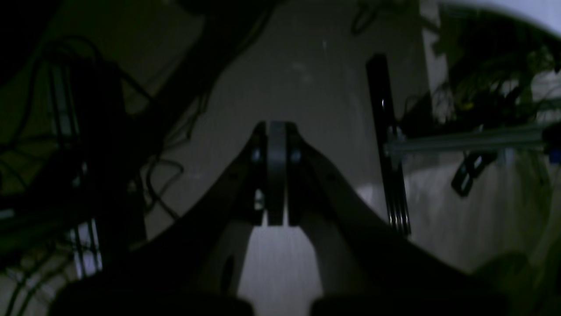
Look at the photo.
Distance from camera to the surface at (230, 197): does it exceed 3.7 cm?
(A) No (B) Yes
(B)
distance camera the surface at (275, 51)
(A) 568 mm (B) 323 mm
(A)
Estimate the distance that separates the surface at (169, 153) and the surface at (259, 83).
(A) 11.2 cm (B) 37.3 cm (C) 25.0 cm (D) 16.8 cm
(C)
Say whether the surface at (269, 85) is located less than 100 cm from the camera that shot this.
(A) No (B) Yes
(B)
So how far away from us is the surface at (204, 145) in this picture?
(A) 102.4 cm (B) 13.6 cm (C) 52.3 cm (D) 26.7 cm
(C)
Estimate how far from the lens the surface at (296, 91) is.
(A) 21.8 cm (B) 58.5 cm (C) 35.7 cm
(B)
